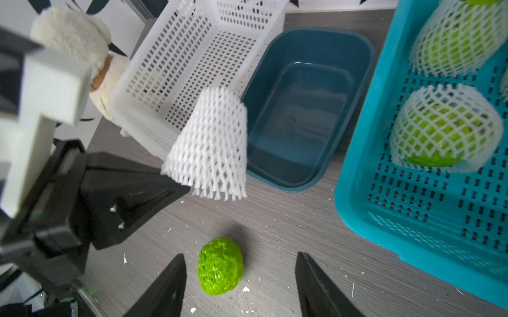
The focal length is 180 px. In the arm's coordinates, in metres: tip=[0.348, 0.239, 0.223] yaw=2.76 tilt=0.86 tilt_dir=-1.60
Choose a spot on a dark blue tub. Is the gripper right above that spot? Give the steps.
Dark blue tub: pixel (305, 87)
Where the gripper would land: (295, 237)
Error right in the image: about 0.040 m
Error up in the image: about 0.243 m
Image right, in the arm's axes = (cos(yaw), sin(yaw)) = (cos(2.76), sin(2.76)) = (-0.928, 0.372)
Image up, in the arm's axes = (-sin(yaw), cos(yaw)) = (-0.372, -0.928)
Move = error right * image right + error up * image up = 0.040 * (-0.928, 0.372) + 0.243 * (-0.372, -0.928) = (-0.128, -0.211) m
Goal = tip + move = (0.348, 0.239) + (-0.128, -0.211) = (0.220, 0.028) m
Length of the move = sqrt((-0.128)^2 + (-0.211)^2) = 0.247 m
Lined up (within 0.02 m)? 0.247 >= 0.02, so no
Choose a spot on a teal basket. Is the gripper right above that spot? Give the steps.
Teal basket: pixel (434, 216)
Where the gripper would land: (295, 237)
Error right in the image: about 0.173 m
Error up in the image: about 0.027 m
Image right, in the arm's axes = (cos(yaw), sin(yaw)) = (cos(2.76), sin(2.76)) = (-0.928, 0.372)
Image up, in the arm's axes = (-sin(yaw), cos(yaw)) = (-0.372, -0.928)
Move = error right * image right + error up * image up = 0.173 * (-0.928, 0.372) + 0.027 * (-0.372, -0.928) = (-0.171, 0.039) m
Goal = tip + move = (0.348, 0.239) + (-0.171, 0.039) = (0.177, 0.278) m
Length of the move = sqrt((-0.171)^2 + 0.039^2) = 0.175 m
Lined up (within 0.02 m)? 0.175 >= 0.02, so no
